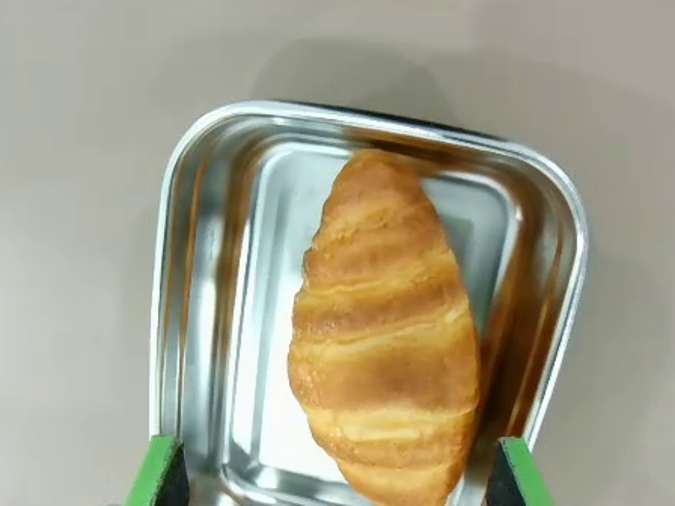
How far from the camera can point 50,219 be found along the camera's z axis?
232 mm

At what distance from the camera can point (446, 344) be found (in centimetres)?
16.9

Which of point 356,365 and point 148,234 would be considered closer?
point 356,365

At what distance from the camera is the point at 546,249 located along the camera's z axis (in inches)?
6.76

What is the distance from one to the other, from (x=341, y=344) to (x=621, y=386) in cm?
12.6

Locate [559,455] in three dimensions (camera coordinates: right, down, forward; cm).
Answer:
(9.8, 8.8, 21.5)

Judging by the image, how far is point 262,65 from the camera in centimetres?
20.3

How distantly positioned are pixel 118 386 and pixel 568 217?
0.211 metres

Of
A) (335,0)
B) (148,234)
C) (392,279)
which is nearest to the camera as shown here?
(392,279)

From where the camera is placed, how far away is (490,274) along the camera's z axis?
0.660ft

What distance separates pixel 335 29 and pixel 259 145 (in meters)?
0.053

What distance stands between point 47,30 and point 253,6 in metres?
0.102

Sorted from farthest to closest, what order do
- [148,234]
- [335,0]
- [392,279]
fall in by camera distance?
[148,234]
[335,0]
[392,279]

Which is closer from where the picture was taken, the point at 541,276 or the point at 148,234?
the point at 541,276

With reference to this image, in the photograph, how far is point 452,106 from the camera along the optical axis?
7.66 inches

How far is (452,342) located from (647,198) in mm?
99

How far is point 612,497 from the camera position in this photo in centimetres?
21.5

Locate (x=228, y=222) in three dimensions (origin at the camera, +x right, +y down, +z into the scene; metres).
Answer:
(-0.041, -0.012, 0.201)

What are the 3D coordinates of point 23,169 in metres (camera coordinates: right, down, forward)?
(-0.149, -0.042, 0.229)

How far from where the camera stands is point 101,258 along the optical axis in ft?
0.758

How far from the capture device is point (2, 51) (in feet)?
0.720

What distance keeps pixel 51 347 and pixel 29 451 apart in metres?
0.077

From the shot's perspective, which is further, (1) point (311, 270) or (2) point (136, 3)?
(2) point (136, 3)
